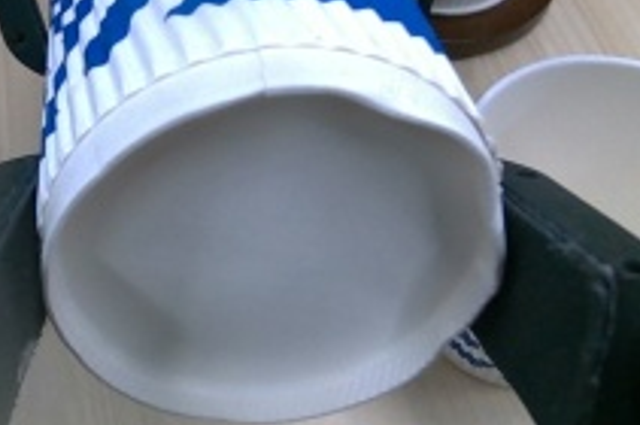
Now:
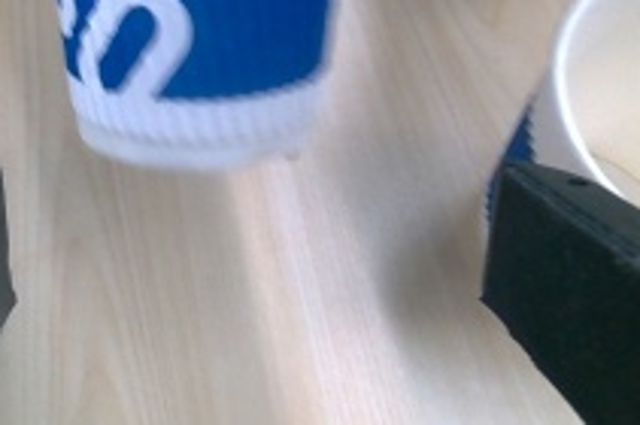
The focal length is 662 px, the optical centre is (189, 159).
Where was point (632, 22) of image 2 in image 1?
[533, 117]
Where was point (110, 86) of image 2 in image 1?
moved
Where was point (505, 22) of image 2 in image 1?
hidden
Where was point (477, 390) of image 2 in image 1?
out of view
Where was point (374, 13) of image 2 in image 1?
hidden
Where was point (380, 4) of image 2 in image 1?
hidden
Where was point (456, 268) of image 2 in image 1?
hidden
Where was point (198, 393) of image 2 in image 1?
out of view
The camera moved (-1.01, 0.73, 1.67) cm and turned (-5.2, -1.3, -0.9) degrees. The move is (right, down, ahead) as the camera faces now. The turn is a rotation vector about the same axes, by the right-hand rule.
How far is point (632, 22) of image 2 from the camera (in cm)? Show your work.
Match in image 1: (533, 117)
Lens distortion: small
Corrected for the turn = (533, 117) rotated by (5.2, 1.3, 0.9) degrees = (557, 61)
Disparity in x = 557 − 632 = -75 px
Pixels from centre = 557 − 189 = 368 px
Depth = (focal length × move right − pixels from centre × move ahead) ÷ disparity = (662 × (-1.01) − 368 × 1.67) ÷ (-75) = (-668.62 − 614.56) ÷ (-75) = -1283.18 ÷ (-75) = 17.1 cm
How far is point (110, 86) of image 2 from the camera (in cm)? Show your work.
Match in image 1: it moved, so can't triangulate
Estimated depth ≈ 13.3 cm
